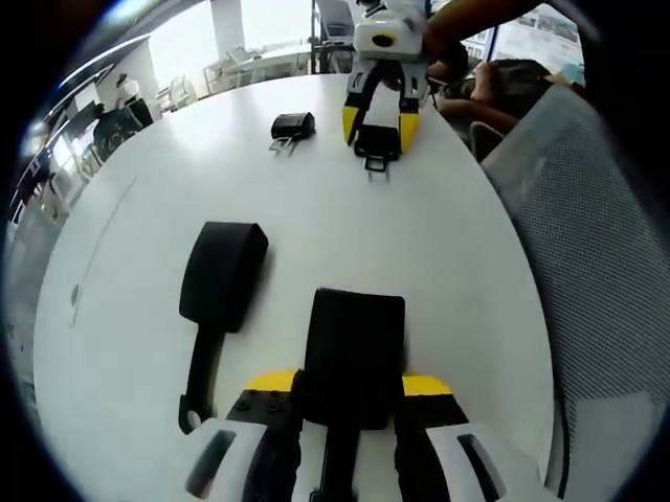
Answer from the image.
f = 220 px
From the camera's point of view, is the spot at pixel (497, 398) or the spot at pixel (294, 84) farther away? The spot at pixel (294, 84).
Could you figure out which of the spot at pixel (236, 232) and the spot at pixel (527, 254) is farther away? The spot at pixel (527, 254).
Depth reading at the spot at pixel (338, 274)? 15.6 cm.
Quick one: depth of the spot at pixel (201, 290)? 12.2 cm.
